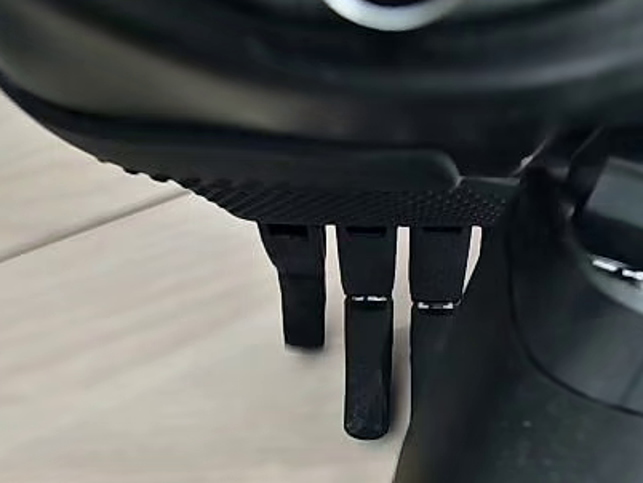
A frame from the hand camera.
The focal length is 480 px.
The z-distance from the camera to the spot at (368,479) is 17.4 cm.
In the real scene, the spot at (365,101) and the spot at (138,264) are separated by 20.8 cm, point to point.
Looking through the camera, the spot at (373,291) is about 16.3 cm away.
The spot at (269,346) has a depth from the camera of 20.4 cm.
